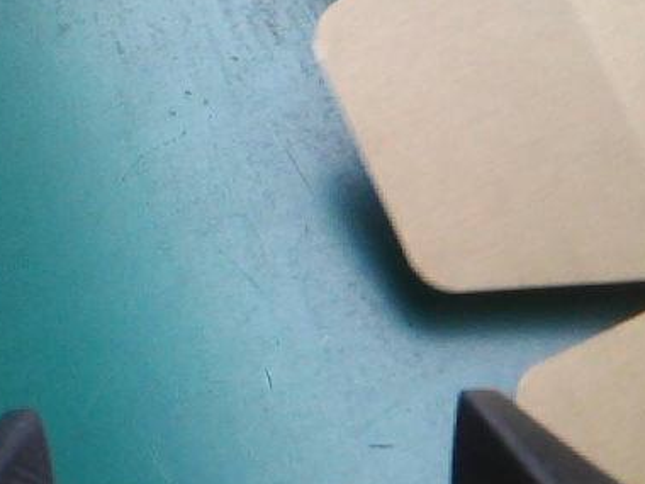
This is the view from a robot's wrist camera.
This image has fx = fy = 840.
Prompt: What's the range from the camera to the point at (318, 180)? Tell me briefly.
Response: The depth of the point at (318, 180) is 381 millimetres.

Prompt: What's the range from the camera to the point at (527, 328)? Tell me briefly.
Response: The depth of the point at (527, 328) is 351 millimetres.

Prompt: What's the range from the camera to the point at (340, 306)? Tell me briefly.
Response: The depth of the point at (340, 306) is 355 millimetres.

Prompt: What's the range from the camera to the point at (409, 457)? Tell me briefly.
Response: The depth of the point at (409, 457) is 329 millimetres.

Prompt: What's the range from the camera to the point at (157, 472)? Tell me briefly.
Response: The depth of the point at (157, 472) is 325 millimetres.

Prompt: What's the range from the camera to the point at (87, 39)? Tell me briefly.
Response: The depth of the point at (87, 39) is 415 millimetres.

